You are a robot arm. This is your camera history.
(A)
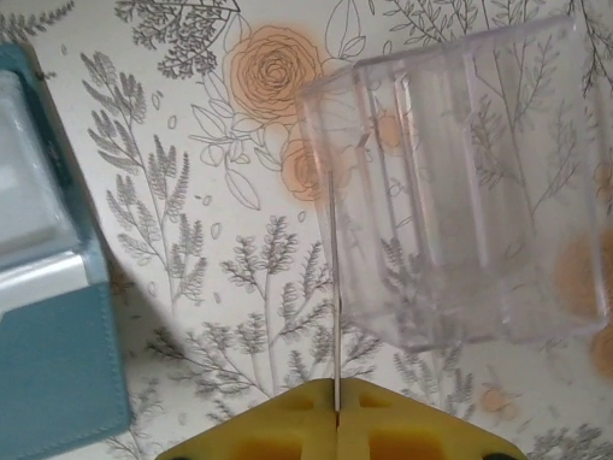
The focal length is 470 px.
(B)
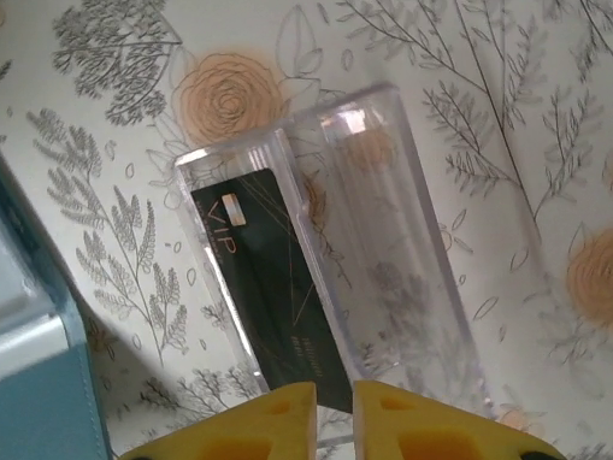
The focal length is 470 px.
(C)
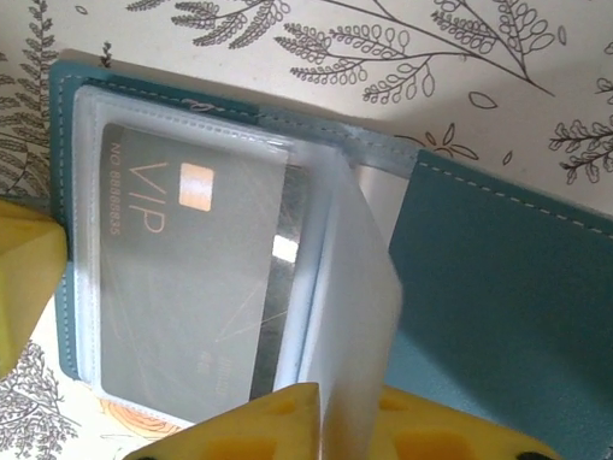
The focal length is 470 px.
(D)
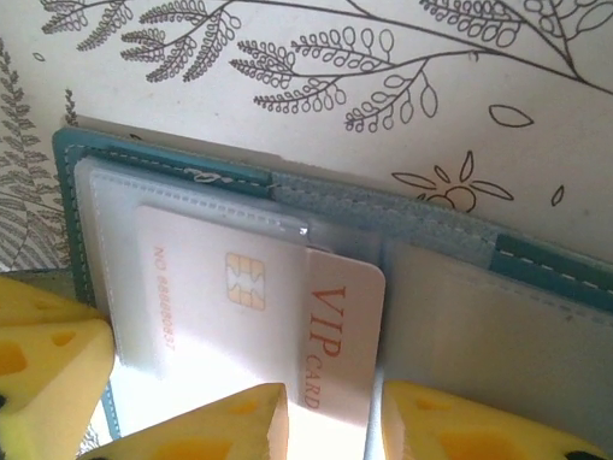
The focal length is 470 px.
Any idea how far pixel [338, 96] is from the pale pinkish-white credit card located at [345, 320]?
About 4.0 cm
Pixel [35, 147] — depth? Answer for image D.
About 12.1 cm
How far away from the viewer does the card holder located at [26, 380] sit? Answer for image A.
About 18.0 cm
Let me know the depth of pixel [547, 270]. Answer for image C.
About 8.4 cm
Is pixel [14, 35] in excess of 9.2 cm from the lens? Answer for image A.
Yes
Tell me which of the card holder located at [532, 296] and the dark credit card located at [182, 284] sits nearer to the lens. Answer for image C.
The card holder
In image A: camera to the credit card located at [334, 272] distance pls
About 20.8 cm
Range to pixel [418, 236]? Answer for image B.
About 18.8 cm
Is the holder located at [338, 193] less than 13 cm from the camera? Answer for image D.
Yes
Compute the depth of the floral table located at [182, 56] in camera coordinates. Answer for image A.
About 19.0 cm
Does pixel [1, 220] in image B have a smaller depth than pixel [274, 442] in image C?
No
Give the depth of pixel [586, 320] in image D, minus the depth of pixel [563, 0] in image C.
-2.2 cm
